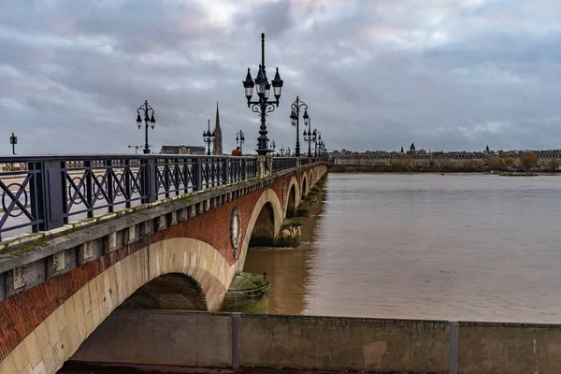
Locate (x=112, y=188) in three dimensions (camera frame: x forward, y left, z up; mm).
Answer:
(6809, 2338, -20)

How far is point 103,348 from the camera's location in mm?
11414

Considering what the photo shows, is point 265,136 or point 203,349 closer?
point 203,349

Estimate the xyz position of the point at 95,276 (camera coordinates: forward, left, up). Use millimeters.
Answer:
(6113, 2309, -1117)

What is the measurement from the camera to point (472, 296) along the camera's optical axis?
18.0 meters

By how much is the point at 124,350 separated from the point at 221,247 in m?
3.35

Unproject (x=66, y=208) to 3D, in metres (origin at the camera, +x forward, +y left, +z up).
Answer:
(5.62, 2.46, -0.24)

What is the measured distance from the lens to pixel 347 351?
11.5 m

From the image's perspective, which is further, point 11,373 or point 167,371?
point 167,371

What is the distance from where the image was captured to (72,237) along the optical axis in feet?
17.4

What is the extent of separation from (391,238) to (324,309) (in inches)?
585

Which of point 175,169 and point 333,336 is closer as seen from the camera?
point 175,169

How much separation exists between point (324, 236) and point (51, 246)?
90.6ft

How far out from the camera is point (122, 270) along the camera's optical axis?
22.6 ft

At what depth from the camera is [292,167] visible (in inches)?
1318

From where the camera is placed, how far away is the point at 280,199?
2744 cm

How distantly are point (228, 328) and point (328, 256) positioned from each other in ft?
46.8

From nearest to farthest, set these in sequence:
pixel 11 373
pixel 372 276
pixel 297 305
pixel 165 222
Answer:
pixel 11 373
pixel 165 222
pixel 297 305
pixel 372 276

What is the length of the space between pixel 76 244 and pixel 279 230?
21.9m

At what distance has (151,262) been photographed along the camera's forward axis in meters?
8.03

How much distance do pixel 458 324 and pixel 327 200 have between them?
4842cm

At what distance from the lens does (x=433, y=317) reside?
15.7 metres

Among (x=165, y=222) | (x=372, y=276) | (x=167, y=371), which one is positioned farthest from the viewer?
(x=372, y=276)
